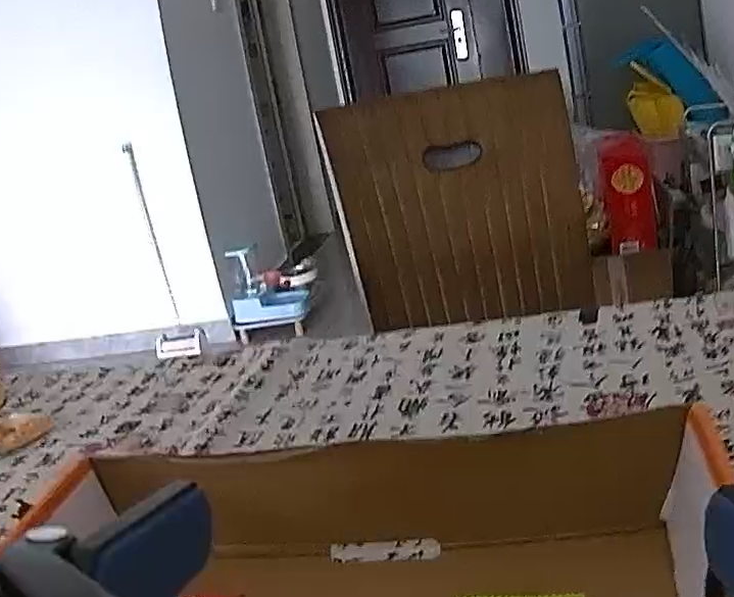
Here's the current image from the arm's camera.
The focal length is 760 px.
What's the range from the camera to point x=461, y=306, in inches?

47.0 in

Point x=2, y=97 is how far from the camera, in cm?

281.9 cm

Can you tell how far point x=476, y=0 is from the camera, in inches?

173.8 in

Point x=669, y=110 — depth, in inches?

93.3 in

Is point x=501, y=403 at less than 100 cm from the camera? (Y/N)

Y

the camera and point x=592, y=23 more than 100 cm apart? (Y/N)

Y

